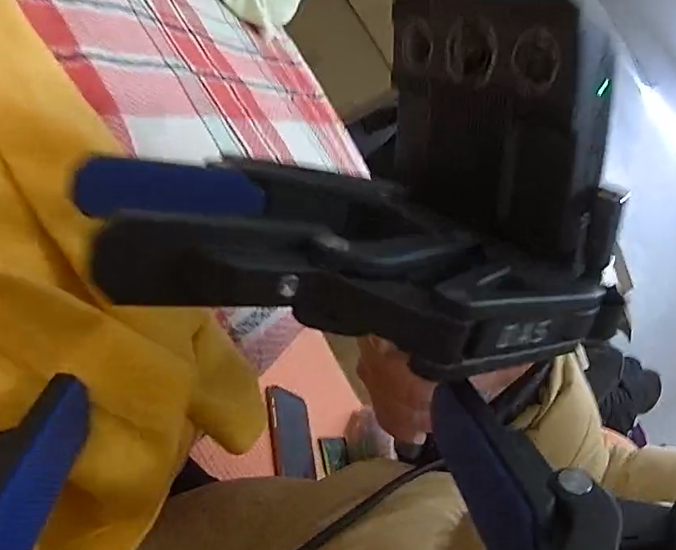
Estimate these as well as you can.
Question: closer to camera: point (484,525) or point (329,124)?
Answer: Point (484,525)

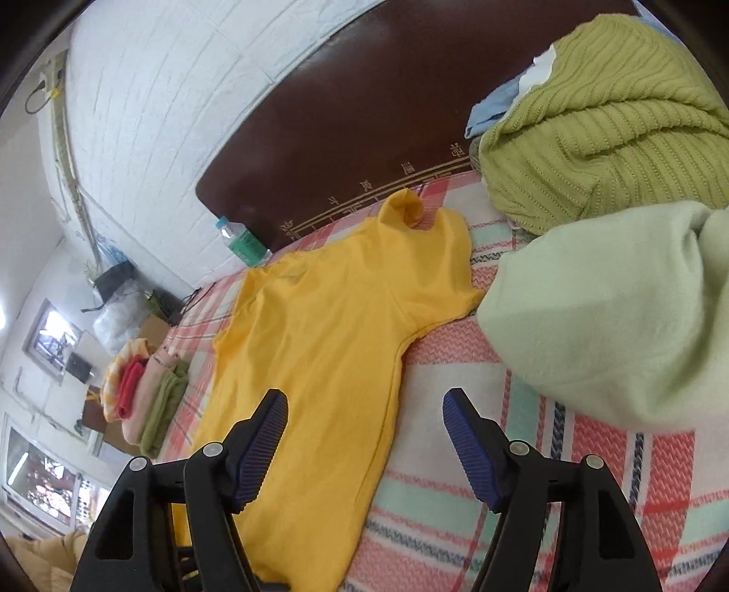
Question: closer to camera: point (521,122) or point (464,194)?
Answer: Point (521,122)

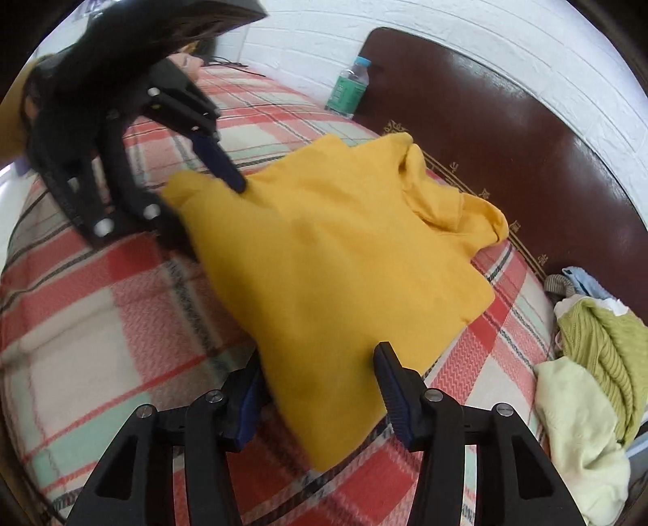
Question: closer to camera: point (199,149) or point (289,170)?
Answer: Point (199,149)

